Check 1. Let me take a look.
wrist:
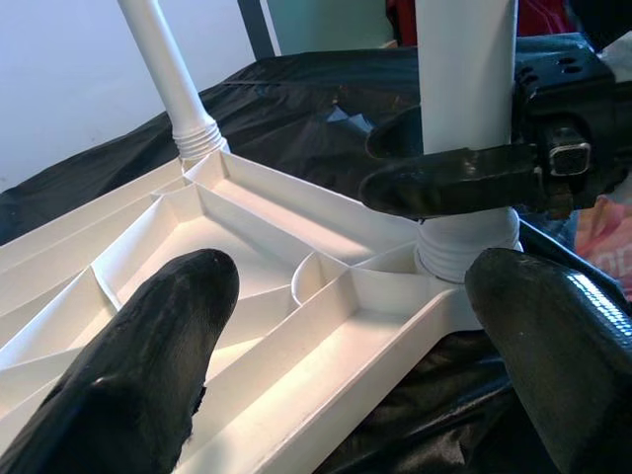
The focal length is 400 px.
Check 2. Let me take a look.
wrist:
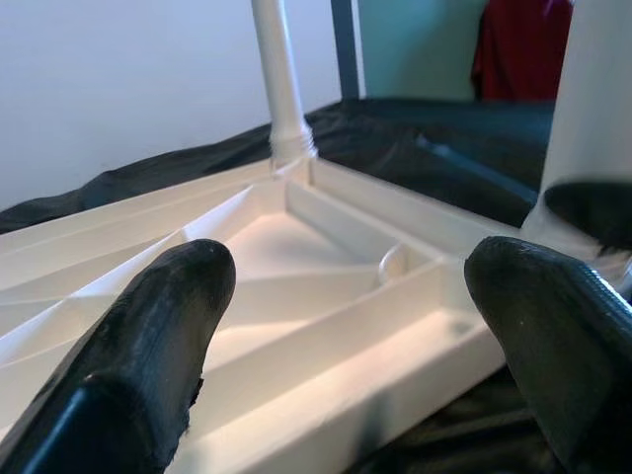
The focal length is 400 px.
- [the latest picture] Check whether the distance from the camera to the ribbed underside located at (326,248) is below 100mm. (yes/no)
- No.
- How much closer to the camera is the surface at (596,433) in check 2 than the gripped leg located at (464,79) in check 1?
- 68mm.
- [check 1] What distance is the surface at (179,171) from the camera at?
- About 349mm.
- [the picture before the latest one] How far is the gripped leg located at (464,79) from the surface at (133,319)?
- About 119mm.
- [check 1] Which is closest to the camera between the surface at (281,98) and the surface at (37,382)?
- The surface at (37,382).
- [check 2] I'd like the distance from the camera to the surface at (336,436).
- About 133mm.
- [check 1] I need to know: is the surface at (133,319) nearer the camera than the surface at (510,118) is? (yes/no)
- Yes.
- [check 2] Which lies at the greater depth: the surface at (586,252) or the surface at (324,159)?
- The surface at (324,159).
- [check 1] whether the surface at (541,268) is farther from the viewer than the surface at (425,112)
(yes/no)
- No.
